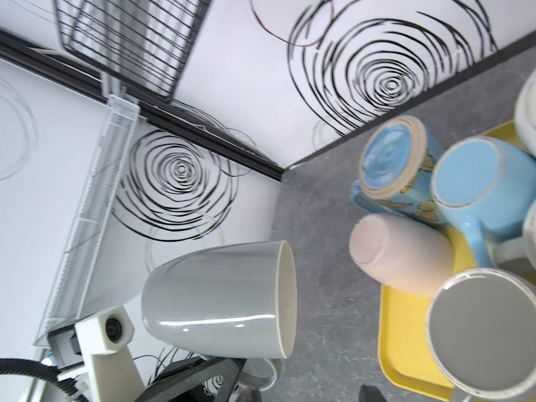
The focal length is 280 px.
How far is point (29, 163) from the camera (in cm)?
54.8
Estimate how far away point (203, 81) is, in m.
0.577
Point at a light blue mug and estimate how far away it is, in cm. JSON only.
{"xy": [485, 183], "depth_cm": 20.6}
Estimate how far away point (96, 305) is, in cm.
59.5
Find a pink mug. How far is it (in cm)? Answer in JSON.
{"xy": [398, 252], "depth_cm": 27.9}
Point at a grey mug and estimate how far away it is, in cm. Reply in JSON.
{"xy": [216, 299], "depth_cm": 18.7}
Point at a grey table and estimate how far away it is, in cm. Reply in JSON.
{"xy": [320, 346], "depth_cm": 47.4}
